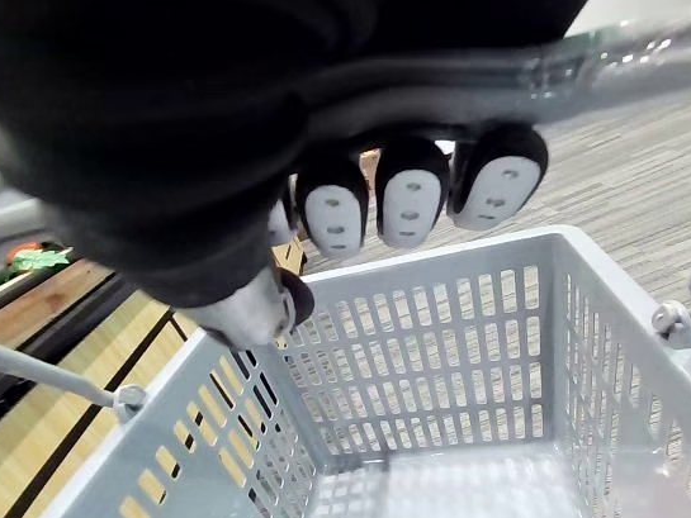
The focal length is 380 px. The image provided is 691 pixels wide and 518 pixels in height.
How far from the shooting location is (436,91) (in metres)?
0.08

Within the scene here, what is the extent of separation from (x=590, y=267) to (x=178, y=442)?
0.770 ft

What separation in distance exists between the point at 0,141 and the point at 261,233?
0.05 meters

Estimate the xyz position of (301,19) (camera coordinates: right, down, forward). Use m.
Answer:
(-0.007, -0.039, 0.061)

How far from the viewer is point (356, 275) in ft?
1.01

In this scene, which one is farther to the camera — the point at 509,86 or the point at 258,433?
the point at 258,433

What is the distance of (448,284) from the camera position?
0.29 metres

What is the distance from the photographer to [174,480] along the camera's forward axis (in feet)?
0.71

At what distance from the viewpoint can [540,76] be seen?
3.05 inches

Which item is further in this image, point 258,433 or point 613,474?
point 258,433

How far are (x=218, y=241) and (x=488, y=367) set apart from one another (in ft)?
0.97

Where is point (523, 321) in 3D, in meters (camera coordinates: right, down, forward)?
(0.135, 0.047, 0.292)

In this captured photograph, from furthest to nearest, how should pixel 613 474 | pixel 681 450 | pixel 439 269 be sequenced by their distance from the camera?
1. pixel 439 269
2. pixel 613 474
3. pixel 681 450

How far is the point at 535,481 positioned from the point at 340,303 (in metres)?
0.20

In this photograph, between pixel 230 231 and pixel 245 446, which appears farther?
pixel 245 446

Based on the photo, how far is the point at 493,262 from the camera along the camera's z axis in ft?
0.86

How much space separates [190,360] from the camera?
0.769 feet

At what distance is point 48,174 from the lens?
0.06m

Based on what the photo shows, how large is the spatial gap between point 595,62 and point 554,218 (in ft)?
3.79

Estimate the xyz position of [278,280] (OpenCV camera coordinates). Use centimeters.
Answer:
(-2.0, 0.7, 11.5)

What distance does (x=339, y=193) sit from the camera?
100 millimetres

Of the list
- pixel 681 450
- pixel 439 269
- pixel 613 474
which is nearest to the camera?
pixel 681 450

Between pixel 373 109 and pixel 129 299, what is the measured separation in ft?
2.30
